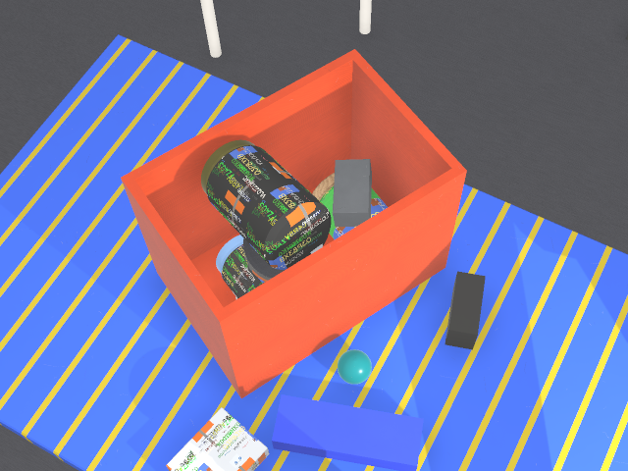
Prompt: Which lies at a shorter distance from the camera: point column 240, row 263 or the jar at column 265, row 203?
Response: the jar at column 265, row 203

Prompt: How far back from the lens is the block at column 347, row 434? Roughly is fine. Say it as you would aloud.
Response: one hundred one centimetres

Prompt: For this image, determine the depth of point column 529, row 31. Roughly is fine. Say it as you would aloud.
Response: two hundred twenty-nine centimetres

Prompt: what depth is the ball at column 354, row 366 at
Roughly is fine. Say it as you would aloud.
Response: one hundred four centimetres

Prompt: So how far away from us is point column 332, row 230 in this picture? Roughly is fine. Say it as you would aloud.
Response: one hundred eleven centimetres

Prompt: Can you tell how far point column 249, row 254 is from the camera? Roughly is fine. Say it as you would aloud.
Response: one hundred one centimetres

